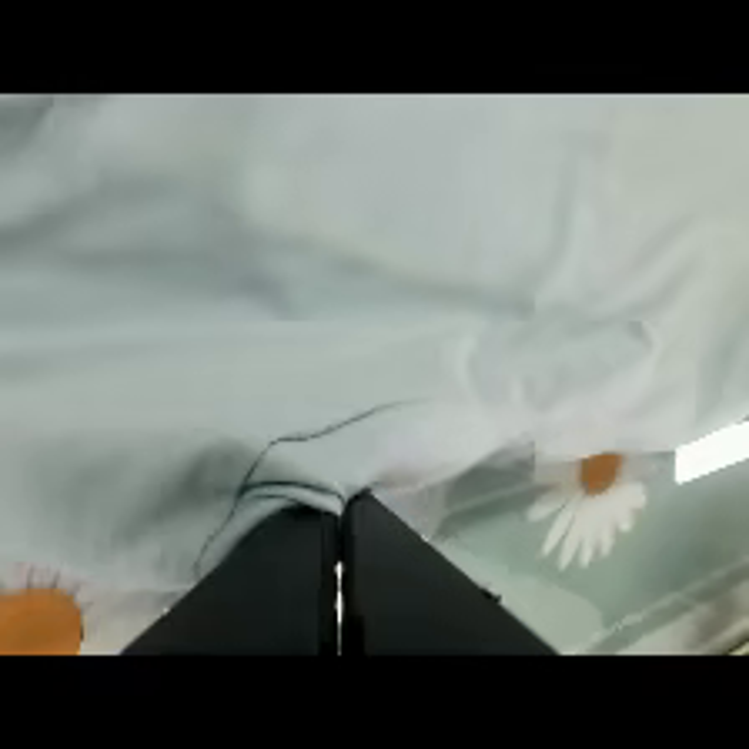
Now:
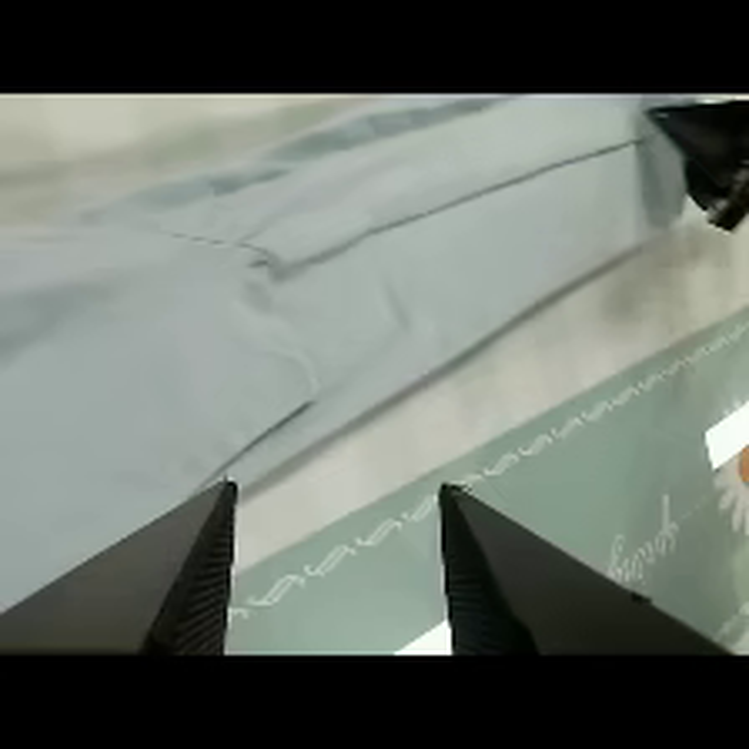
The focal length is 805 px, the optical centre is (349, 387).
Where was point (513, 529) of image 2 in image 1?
on the gripper
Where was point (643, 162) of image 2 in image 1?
out of view
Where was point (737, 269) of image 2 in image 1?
out of view
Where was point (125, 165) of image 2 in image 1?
out of view
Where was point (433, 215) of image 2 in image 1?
out of view
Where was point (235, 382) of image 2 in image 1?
out of view
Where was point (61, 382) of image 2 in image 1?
out of view
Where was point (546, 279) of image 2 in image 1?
out of view
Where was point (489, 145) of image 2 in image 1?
out of view
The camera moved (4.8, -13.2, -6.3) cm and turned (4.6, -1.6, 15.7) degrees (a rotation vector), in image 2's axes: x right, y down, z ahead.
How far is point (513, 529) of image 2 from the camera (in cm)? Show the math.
Match in image 1: it moves with the camera, so can't triangulate
Estimated depth ≈ 10.3 cm
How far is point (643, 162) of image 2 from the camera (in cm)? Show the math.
Match in image 1: out of view, so can't triangulate
Estimated depth ≈ 58.4 cm
